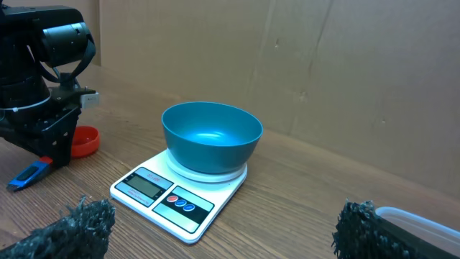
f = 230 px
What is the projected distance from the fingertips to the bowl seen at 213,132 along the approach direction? 35.1 cm
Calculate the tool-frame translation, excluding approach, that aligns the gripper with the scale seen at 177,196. left by 7.3 cm, down by 15.6 cm
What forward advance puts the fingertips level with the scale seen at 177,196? 19.1 cm
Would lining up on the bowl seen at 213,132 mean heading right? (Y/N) N
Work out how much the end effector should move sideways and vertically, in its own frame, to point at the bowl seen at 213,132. left by 3.2 cm, down by 13.0 cm
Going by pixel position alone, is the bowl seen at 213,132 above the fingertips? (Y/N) Y
